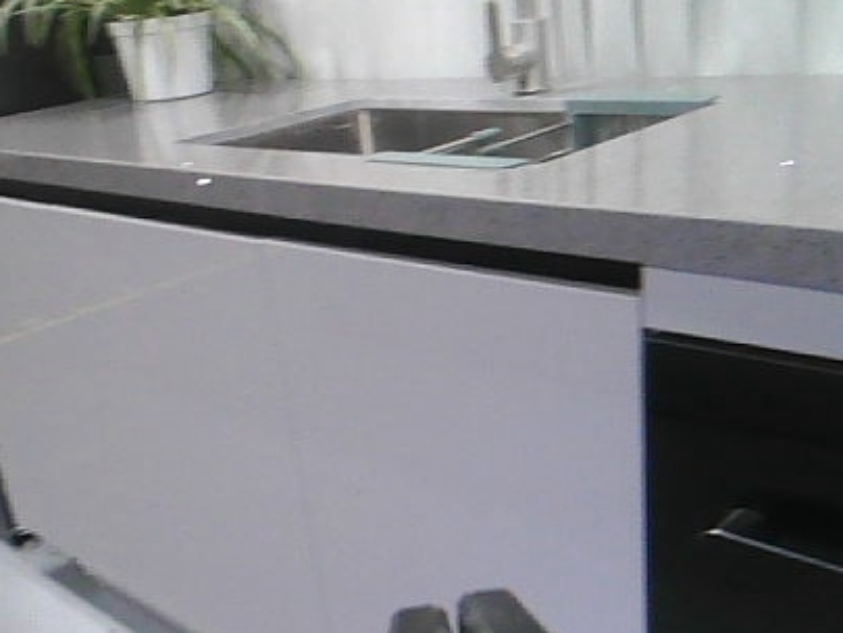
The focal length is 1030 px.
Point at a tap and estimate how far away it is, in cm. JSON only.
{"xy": [521, 61], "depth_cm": 147.9}
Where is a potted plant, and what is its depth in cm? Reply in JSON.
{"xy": [165, 34], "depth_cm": 169.6}
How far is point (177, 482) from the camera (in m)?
1.411
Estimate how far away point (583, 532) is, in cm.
89.7
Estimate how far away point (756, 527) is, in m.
0.762
